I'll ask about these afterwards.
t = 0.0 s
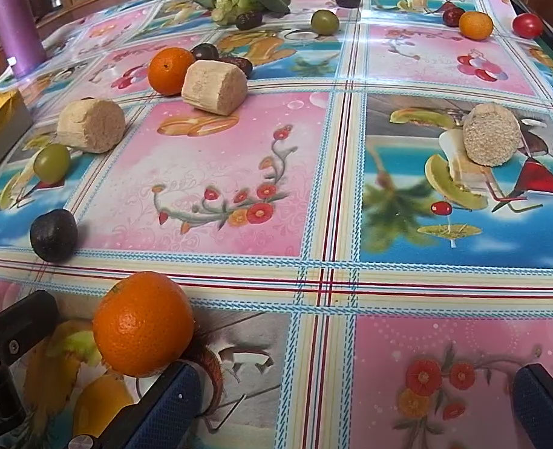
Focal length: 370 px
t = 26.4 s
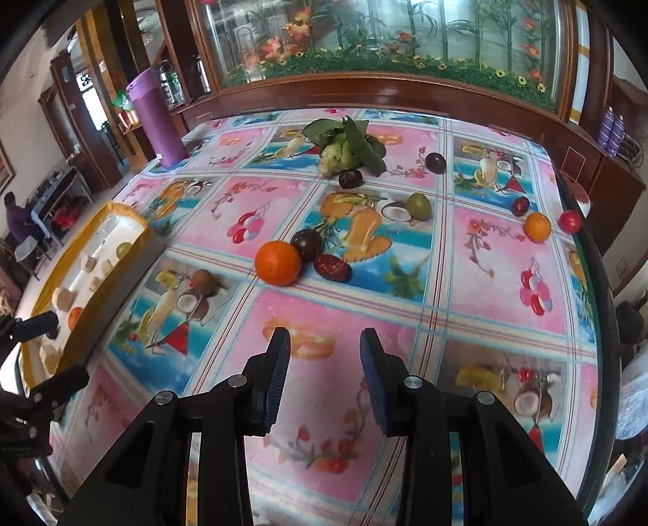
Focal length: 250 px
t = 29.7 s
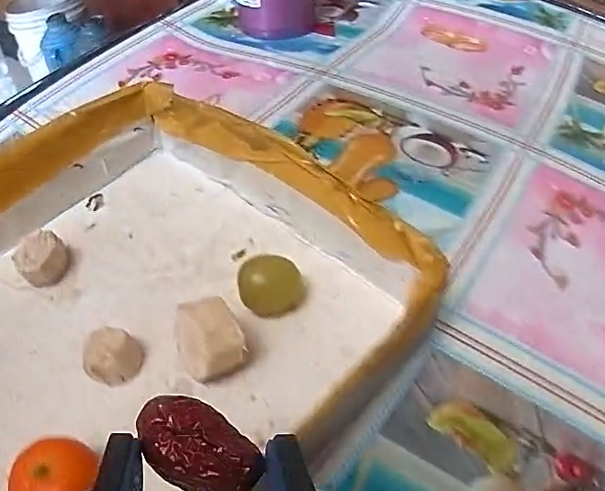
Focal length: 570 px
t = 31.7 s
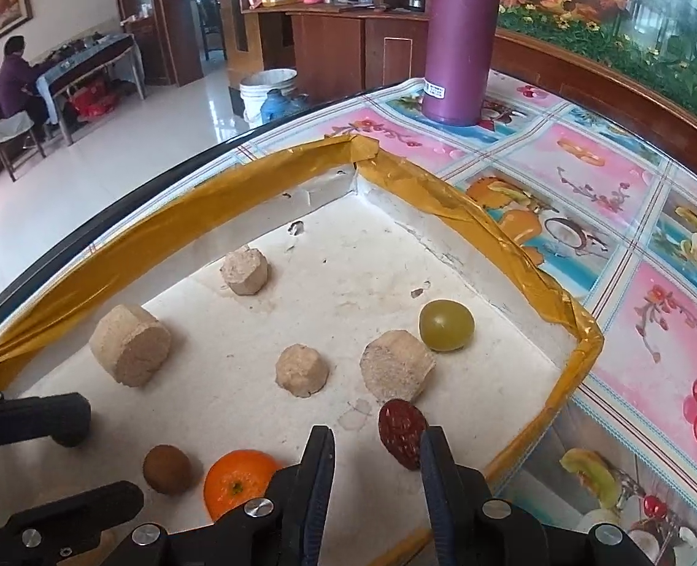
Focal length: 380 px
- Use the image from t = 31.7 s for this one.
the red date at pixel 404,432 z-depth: 0.134m
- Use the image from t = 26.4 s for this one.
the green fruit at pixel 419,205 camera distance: 0.215m
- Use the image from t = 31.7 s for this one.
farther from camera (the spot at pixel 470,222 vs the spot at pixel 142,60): The spot at pixel 142,60
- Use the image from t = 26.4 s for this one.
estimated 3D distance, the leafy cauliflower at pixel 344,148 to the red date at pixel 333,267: 0.159m
